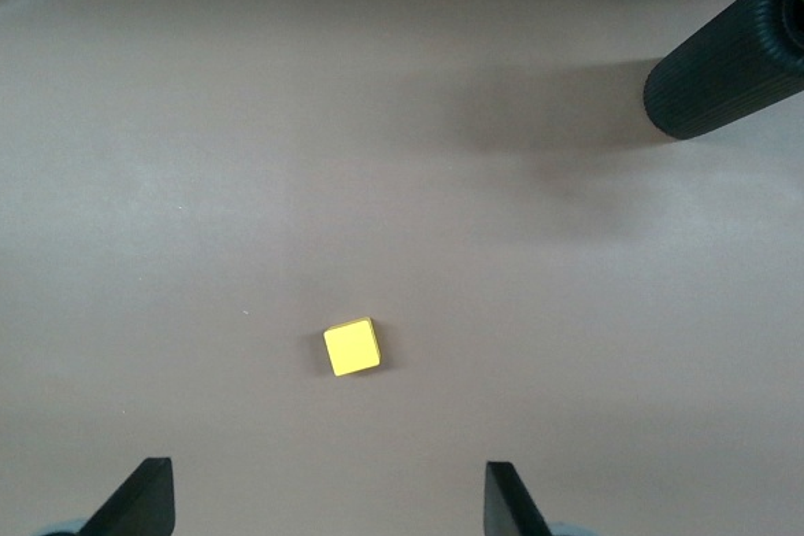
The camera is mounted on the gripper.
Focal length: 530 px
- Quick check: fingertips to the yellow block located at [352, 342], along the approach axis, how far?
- 39.4 cm.
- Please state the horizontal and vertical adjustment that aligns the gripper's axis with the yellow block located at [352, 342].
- 0.3 cm left, then 5.0 cm down.
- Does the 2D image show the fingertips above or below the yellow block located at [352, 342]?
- Below.
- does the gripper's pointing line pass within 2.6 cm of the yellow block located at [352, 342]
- No.
